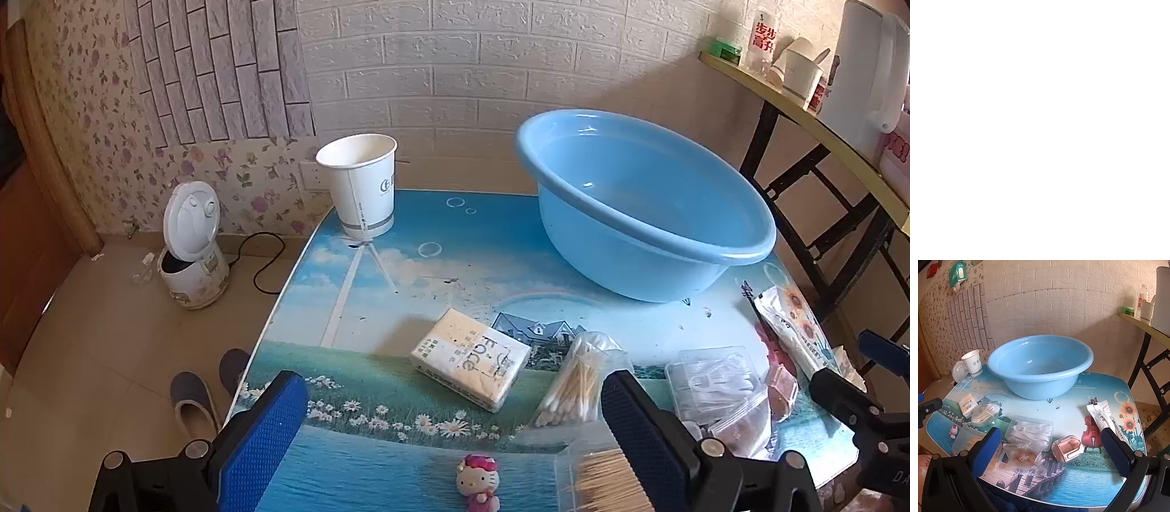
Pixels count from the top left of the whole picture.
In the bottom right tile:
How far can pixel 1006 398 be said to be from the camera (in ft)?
0.970

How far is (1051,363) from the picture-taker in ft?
1.287

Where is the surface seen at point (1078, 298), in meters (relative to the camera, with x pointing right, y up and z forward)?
(0.188, 0.505, 0.522)

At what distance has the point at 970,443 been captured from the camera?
187mm

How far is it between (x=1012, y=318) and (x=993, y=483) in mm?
868

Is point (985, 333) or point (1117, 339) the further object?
point (985, 333)

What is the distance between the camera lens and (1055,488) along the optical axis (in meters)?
0.131

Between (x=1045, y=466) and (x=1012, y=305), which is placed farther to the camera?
(x=1012, y=305)

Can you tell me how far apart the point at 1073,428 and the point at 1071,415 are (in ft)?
0.108

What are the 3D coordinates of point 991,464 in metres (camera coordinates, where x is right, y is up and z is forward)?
(-0.097, -0.139, 0.164)

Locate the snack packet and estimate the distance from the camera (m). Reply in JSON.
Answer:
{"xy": [1105, 418], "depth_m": 0.211}

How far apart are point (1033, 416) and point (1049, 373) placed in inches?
6.39

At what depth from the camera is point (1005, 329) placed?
2.585 ft

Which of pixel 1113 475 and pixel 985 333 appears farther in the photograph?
pixel 985 333

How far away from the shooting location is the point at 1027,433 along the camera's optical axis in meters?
0.192

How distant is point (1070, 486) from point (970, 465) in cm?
15.8

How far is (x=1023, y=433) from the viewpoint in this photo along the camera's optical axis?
19.3 cm

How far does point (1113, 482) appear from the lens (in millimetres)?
121
